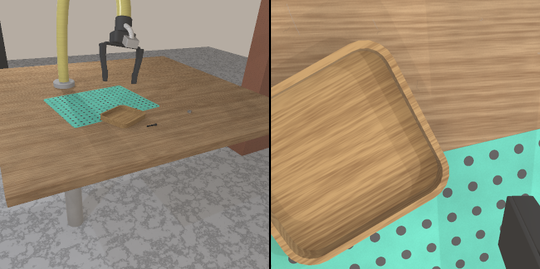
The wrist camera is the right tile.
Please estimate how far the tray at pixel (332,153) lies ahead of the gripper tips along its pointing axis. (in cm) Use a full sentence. The along-axis distance from the fingertips to the tray at pixel (332,153) works out to 11.2 cm.
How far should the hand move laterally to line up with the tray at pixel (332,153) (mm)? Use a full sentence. I need to move sideways to line up with the tray at pixel (332,153), and the move is 39 mm left.
